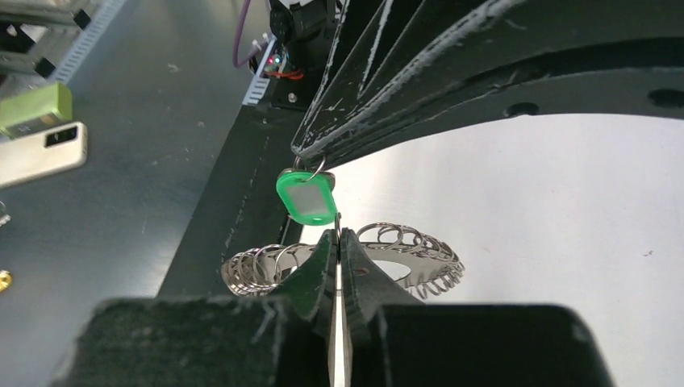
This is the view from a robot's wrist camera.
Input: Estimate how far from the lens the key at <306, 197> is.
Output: about 14.9 centimeters
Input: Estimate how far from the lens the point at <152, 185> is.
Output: about 50.0 centimeters
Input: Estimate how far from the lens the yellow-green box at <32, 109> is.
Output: about 54.8 centimeters
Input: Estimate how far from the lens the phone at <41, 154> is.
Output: about 52.9 centimeters
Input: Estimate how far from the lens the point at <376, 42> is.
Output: about 11.2 centimeters
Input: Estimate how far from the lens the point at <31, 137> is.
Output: about 54.5 centimeters
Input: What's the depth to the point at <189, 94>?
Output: about 56.8 centimeters
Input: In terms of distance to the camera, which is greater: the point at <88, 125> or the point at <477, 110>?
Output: the point at <88, 125>
